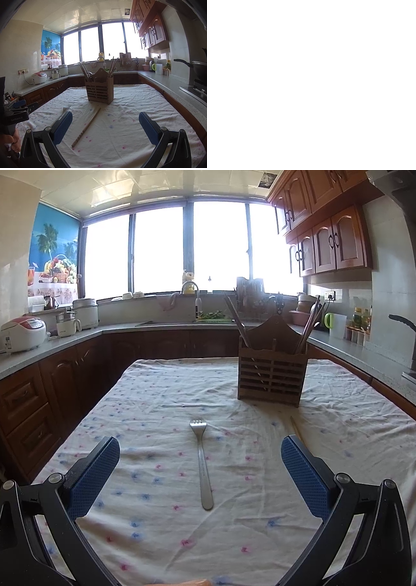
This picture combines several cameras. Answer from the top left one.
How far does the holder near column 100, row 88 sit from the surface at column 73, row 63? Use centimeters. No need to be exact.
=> 224 cm
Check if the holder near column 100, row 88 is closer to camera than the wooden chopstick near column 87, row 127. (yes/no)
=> no
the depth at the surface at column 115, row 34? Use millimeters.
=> 1830 mm
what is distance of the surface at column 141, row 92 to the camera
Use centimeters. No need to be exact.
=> 53 cm
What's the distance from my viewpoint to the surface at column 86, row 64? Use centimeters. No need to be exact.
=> 203 cm
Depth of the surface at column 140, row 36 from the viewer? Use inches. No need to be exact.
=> 60 in
